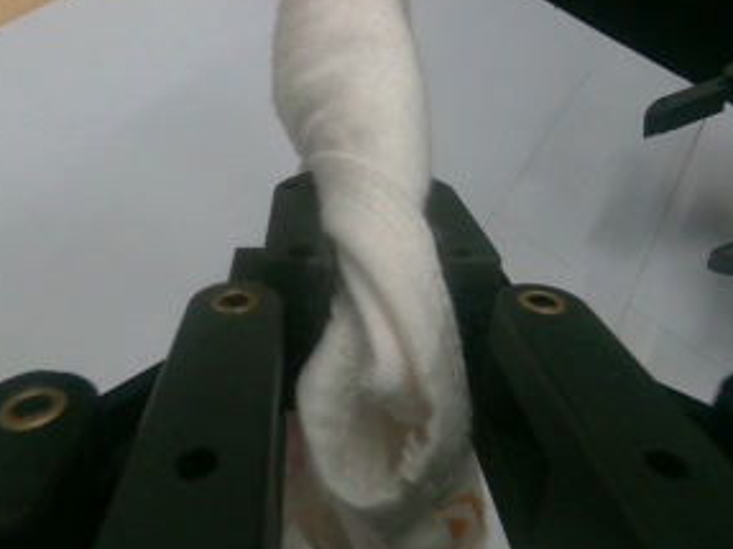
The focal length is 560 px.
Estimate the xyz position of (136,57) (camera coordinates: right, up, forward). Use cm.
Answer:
(-13.9, 13.1, 32.3)

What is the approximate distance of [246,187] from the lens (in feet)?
0.974

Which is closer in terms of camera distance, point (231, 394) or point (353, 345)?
point (231, 394)

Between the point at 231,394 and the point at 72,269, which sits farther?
the point at 72,269

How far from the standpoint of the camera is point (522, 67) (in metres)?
0.426

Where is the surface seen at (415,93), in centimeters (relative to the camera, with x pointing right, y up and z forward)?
(0.9, 3.6, 11.0)

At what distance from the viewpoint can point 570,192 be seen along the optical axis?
0.368 m

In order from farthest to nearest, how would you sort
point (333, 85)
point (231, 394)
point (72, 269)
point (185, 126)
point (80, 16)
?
point (80, 16), point (185, 126), point (72, 269), point (333, 85), point (231, 394)

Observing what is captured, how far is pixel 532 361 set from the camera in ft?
0.231

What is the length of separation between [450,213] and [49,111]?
0.891 ft

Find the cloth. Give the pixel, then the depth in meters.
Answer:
(358, 223), 0.092 meters

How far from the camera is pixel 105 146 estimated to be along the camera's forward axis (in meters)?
0.285

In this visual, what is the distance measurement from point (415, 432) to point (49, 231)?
23.6cm

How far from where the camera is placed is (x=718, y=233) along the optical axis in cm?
38.7

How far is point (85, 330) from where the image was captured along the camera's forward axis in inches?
9.22

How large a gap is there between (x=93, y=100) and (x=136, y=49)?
5.0cm

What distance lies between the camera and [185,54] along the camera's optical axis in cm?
33.5

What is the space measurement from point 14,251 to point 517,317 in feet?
0.810
